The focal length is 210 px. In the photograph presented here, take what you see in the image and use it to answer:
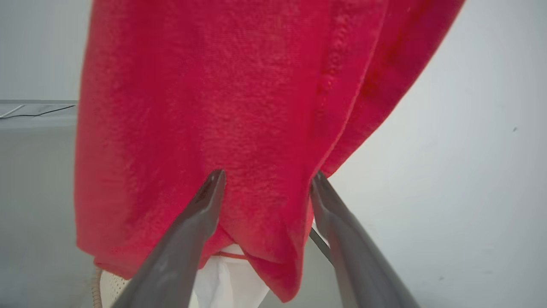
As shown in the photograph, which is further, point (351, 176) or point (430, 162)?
point (351, 176)

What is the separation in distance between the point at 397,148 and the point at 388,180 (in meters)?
0.086

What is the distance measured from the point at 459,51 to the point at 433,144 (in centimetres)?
19.3

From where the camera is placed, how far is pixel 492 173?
397 millimetres

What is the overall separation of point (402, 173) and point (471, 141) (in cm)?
15.0

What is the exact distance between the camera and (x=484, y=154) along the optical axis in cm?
40.2

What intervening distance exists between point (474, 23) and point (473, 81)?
0.110 metres

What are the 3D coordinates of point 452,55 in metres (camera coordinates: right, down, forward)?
(0.368, -0.235, 0.414)

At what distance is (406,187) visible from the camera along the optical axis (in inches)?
20.36

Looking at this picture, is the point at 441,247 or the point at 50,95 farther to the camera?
the point at 50,95

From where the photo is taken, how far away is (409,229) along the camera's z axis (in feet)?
1.724

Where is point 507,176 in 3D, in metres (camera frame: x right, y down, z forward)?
(0.450, 0.013, 0.381)

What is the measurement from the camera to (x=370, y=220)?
0.597 metres

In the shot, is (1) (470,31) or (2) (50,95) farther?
(2) (50,95)

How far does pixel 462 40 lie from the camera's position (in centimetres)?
39.7

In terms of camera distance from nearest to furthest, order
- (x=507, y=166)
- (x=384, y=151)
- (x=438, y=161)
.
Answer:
(x=507, y=166) → (x=438, y=161) → (x=384, y=151)

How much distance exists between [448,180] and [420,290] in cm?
29.8

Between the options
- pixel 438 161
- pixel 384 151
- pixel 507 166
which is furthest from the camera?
pixel 384 151

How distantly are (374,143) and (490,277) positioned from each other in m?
0.386

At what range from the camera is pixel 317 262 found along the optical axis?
0.700 m

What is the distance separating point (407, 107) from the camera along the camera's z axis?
49.2cm

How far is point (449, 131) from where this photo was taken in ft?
1.441

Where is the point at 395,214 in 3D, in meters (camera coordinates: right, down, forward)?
(0.318, 0.118, 0.545)
